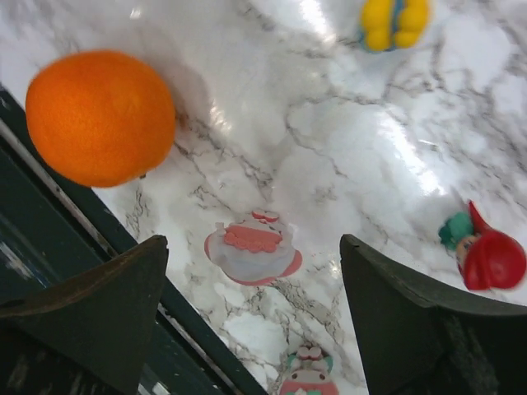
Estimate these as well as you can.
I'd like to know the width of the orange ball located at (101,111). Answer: Approx. 7.2 cm
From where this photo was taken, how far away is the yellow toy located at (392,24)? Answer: Approx. 14.1 cm
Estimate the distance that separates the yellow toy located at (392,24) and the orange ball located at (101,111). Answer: Approx. 13.7 cm
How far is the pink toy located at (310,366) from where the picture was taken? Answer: Approx. 24.1 cm
